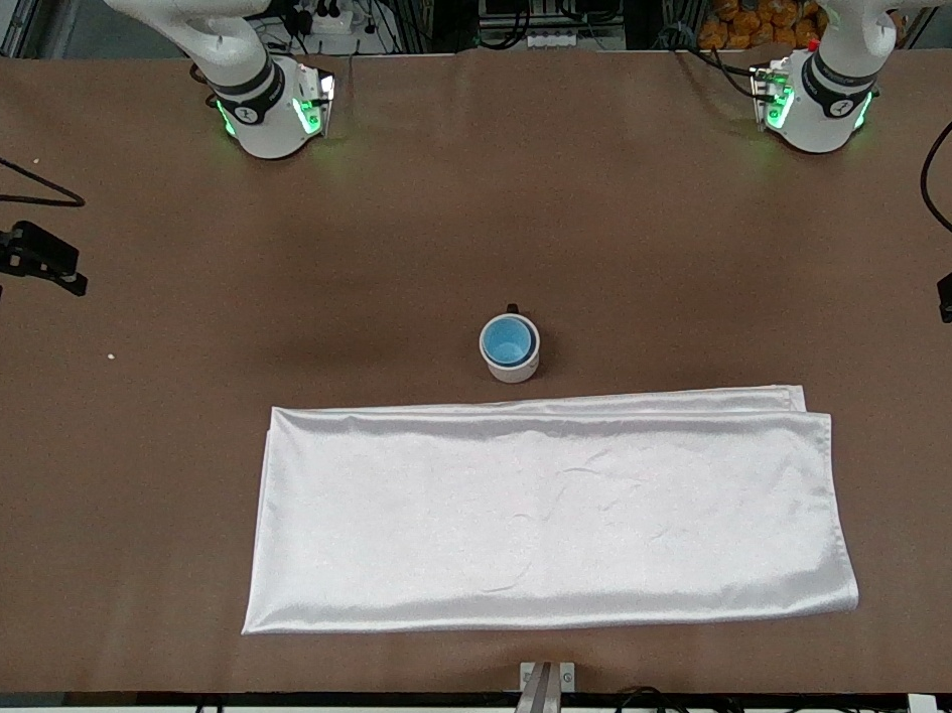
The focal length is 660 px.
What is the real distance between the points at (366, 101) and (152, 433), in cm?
73.6
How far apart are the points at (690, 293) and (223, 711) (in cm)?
97.4
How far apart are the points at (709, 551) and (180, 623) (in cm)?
80.1
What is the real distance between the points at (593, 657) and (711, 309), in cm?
59.3
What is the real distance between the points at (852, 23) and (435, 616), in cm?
107.9
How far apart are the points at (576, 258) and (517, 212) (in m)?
0.144
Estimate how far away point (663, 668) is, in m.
0.957
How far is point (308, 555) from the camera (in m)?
1.019
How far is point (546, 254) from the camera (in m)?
1.190
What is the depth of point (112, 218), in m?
1.240
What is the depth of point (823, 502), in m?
1.024
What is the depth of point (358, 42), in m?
2.264
